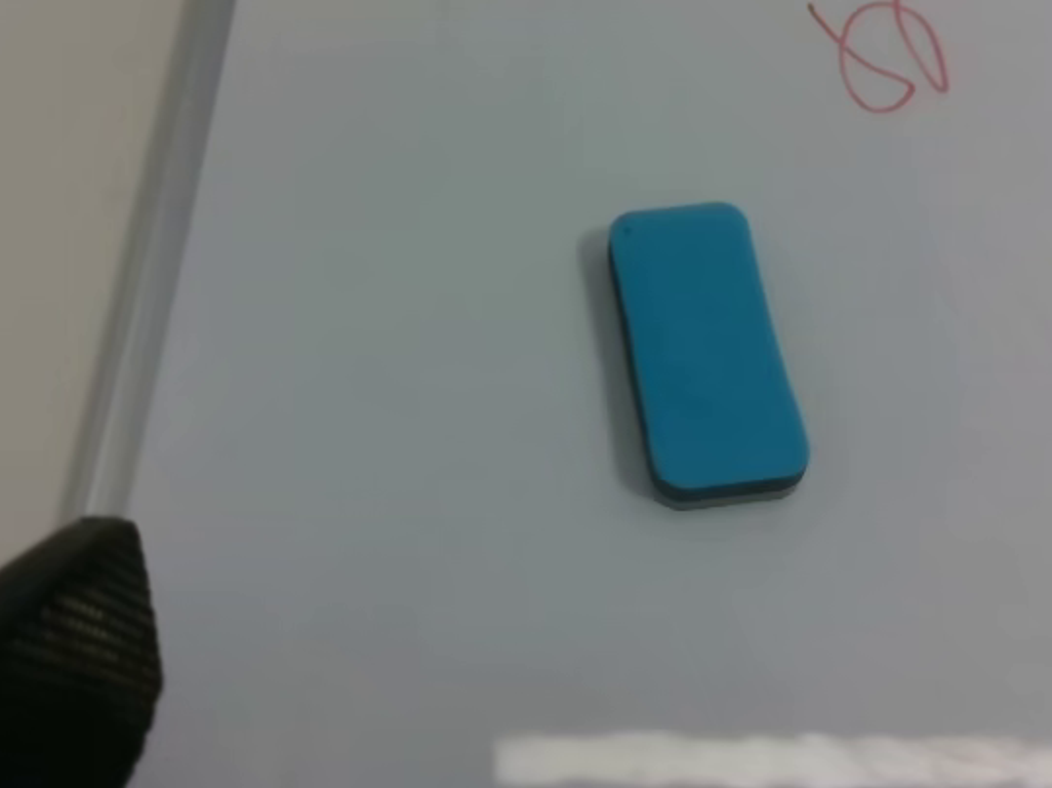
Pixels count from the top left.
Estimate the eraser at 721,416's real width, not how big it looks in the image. 4.7 cm.
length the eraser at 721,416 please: 10.3 cm.
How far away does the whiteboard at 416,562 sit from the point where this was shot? 36.2 cm.
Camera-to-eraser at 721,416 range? 37.1 cm.
